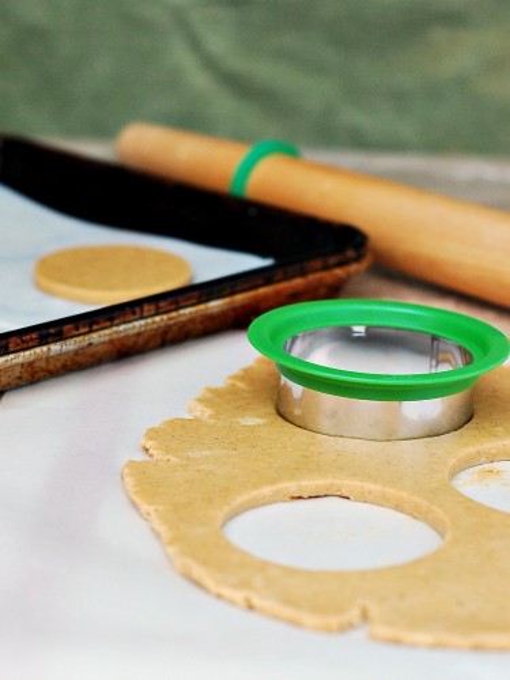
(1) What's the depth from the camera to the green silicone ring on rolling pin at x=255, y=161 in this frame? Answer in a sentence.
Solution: The green silicone ring on rolling pin at x=255, y=161 lies at roughly 956 mm from the camera.
